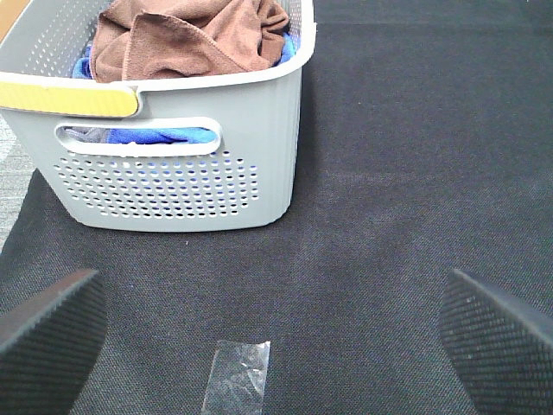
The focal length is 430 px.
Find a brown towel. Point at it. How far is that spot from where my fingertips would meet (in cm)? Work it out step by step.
Where the fingertips would meet: at (274, 300), depth: about 12.1 cm
Brown towel: at (186, 37), depth: about 44.8 cm
Forward = object depth - fingertip depth = 44.8 - 12.1 = 32.7 cm
Right of the fingertips: about -9.3 cm
Down from the fingertips: about -19.0 cm
Straight-line distance = sqrt(forward^2 + right^2 + down^2) = sqrt(32.7^2 + (-9.3)^2 + (-19.0)^2) = 38.9 cm
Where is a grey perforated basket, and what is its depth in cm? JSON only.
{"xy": [174, 181], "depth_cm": 35.7}
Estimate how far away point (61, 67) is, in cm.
46.4
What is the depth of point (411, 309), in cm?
37.3
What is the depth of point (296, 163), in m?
0.486
